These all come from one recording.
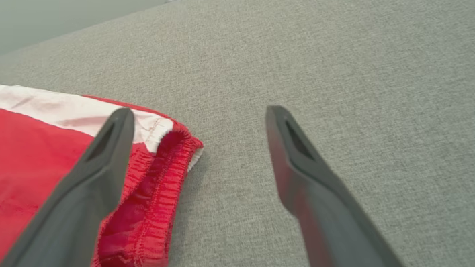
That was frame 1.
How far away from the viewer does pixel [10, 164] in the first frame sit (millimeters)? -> 246 mm.
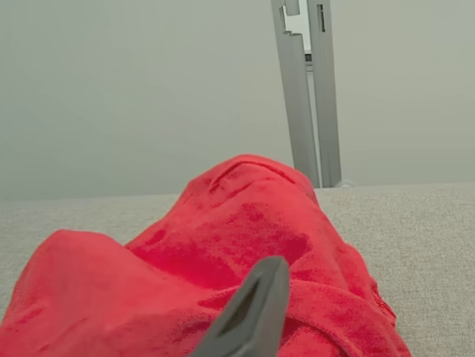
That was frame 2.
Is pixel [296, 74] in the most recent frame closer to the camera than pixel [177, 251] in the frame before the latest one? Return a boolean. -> False
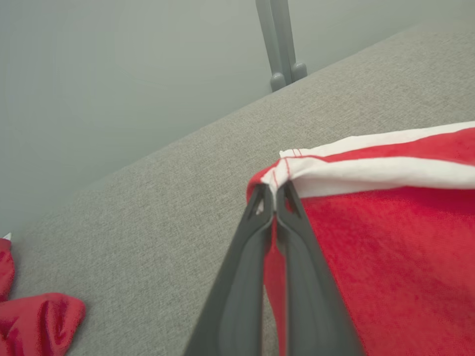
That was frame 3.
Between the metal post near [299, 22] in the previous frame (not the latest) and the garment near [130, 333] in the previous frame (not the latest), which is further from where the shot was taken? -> The metal post.
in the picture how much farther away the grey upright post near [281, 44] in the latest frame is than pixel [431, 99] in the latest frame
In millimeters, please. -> 336 mm.
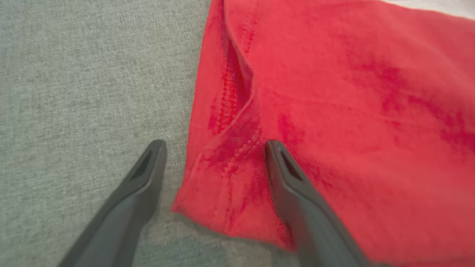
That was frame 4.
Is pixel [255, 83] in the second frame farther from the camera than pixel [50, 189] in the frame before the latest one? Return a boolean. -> True
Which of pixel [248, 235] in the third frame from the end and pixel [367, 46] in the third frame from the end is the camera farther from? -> Pixel [367, 46] in the third frame from the end.
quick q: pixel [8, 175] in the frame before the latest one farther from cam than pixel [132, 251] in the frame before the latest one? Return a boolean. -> True
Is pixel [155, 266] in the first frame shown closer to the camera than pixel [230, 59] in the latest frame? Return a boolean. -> False
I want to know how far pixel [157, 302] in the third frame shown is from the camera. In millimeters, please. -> 166 mm.
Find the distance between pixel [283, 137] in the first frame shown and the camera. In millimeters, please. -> 97 mm.
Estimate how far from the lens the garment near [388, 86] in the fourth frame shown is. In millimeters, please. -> 119 mm.
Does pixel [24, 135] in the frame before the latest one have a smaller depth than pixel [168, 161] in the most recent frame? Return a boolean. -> False
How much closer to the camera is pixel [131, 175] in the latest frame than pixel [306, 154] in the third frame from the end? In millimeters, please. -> 695 mm.
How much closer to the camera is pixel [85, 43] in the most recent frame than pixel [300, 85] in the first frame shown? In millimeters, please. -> 156 mm.
